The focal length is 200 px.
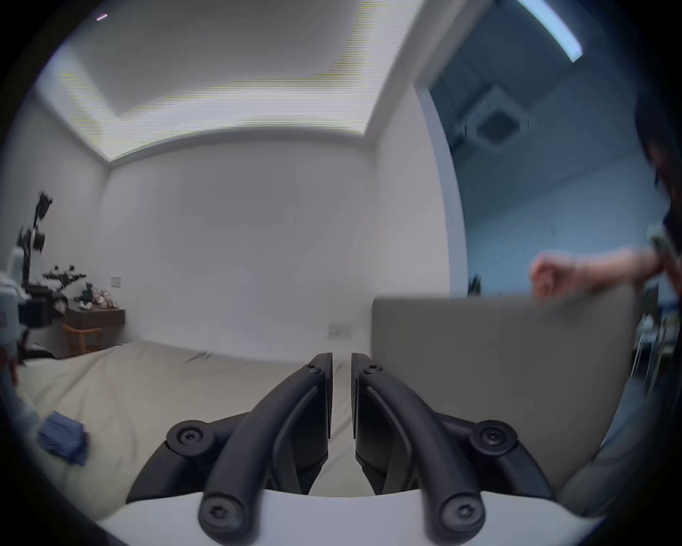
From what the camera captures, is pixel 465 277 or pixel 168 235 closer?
pixel 465 277

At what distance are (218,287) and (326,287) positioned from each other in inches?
32.67

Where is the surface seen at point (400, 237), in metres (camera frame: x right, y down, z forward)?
(0.371, -0.223, 1.216)

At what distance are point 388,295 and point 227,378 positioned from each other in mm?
1099

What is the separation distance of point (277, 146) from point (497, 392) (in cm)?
212.1

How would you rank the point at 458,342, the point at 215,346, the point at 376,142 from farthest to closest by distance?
the point at 376,142
the point at 215,346
the point at 458,342

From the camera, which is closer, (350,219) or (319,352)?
(319,352)

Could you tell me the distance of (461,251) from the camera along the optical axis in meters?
0.781

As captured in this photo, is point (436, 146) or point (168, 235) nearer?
point (436, 146)

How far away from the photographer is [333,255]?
5.036ft

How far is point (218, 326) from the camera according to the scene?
1.317 meters

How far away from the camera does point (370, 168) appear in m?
1.672

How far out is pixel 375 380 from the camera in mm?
77

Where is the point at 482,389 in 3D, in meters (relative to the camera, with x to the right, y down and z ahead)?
(0.412, 0.336, 0.427)

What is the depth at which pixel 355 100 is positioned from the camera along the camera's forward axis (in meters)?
1.262

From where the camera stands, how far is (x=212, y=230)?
138.1 cm

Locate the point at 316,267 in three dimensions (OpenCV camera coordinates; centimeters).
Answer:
(-18.0, -4.4, 150.2)

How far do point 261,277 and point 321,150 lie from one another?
4.023ft

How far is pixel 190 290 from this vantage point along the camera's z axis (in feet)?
4.270

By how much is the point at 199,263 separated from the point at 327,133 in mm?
1566

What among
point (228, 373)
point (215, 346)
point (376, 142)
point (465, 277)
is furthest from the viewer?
point (376, 142)

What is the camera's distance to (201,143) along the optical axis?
1388 millimetres

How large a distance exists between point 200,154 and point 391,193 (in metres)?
1.795
